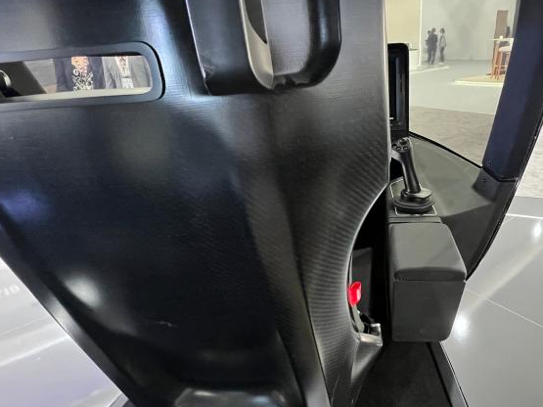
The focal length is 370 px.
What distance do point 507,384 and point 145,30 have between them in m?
1.38

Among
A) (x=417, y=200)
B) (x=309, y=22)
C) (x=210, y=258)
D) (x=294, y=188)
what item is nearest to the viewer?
(x=309, y=22)

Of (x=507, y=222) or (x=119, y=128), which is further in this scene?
(x=507, y=222)

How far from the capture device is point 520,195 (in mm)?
2385

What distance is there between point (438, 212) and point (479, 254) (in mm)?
237

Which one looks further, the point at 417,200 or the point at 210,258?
the point at 417,200

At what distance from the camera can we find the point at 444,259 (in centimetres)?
80

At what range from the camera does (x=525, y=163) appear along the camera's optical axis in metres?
0.92

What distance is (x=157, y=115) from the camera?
13.8 inches

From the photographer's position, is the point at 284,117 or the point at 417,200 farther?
the point at 417,200

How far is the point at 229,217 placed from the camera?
1.30ft

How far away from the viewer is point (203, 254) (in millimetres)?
446

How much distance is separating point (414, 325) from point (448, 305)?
4.1 inches

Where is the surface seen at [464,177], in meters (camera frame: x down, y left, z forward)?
(-0.09, -0.67, 1.17)

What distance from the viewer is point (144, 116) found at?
355 mm

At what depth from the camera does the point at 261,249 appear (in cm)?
41

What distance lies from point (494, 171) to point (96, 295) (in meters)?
1.00

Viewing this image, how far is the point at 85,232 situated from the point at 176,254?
4.1 inches

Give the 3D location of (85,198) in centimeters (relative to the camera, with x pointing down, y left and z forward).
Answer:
(-1, 19, 43)

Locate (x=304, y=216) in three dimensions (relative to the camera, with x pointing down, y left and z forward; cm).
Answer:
(1, -4, 40)

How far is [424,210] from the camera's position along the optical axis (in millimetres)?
979

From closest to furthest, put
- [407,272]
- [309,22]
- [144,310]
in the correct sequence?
1. [309,22]
2. [144,310]
3. [407,272]

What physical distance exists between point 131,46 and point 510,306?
1641 mm
